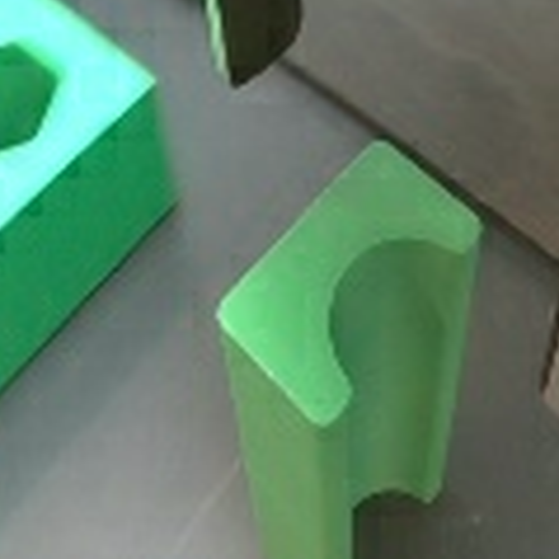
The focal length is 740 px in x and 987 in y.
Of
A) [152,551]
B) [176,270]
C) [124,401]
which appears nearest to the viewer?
[152,551]

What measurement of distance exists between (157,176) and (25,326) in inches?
2.67

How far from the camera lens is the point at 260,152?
0.338 metres

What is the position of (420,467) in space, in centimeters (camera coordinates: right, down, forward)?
(4.7, 4.7, 23.8)

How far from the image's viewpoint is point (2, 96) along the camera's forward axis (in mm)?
319

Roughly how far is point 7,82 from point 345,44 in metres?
0.144

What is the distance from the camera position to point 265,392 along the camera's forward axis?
6.60 inches

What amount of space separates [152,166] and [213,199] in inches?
1.24

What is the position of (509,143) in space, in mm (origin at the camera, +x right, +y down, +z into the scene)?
(95, -42, 295)

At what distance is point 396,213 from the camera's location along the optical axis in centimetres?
18.1

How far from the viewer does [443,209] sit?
18.0cm

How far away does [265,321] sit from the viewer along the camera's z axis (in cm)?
16.8

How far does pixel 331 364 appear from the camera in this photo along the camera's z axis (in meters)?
0.161

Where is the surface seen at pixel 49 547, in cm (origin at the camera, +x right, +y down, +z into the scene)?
(-7.7, 6.8, 25.5)

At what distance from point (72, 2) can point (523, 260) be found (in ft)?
0.834

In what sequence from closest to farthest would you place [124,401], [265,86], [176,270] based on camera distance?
[124,401]
[176,270]
[265,86]

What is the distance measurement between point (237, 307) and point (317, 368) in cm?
2.3

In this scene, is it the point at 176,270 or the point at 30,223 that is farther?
the point at 176,270

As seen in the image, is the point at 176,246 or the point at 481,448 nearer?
the point at 481,448

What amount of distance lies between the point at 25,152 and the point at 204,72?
11.5cm

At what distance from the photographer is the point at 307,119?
1.138ft

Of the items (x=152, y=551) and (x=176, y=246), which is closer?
(x=152, y=551)

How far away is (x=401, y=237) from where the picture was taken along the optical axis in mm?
177
